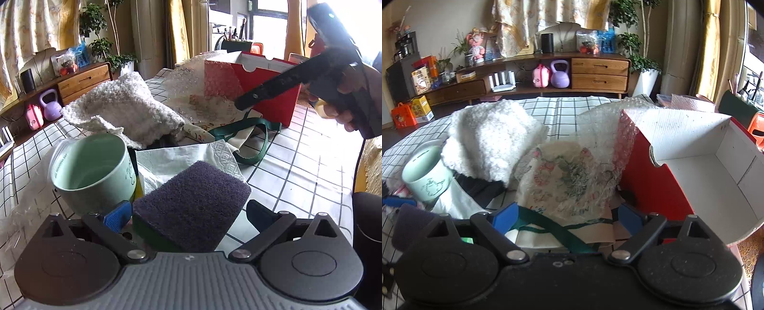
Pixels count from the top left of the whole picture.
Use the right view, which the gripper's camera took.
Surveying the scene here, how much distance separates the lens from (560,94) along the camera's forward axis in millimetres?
1654

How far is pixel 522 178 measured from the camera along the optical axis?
0.780ft

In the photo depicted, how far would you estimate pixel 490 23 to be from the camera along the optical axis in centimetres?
122.2

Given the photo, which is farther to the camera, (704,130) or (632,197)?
(704,130)

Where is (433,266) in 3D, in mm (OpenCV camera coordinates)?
(-47, 36, 39)

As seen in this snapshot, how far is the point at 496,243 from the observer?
6.1 cm

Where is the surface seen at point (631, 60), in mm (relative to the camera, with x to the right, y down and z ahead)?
(536, -889, 1298)

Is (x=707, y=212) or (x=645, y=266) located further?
(x=707, y=212)

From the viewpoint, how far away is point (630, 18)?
42.18 inches

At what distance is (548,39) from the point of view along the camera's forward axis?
4.514 feet

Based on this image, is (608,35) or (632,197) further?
(608,35)

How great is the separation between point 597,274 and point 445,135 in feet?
1.624

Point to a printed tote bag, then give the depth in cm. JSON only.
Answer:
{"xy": [566, 184], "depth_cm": 25.4}

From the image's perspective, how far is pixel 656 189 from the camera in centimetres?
15.8

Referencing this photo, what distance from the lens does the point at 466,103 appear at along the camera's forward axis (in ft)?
5.434

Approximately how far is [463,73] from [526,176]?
5.822ft

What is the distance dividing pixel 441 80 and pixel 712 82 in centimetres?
271.7

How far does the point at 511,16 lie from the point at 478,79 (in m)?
0.691
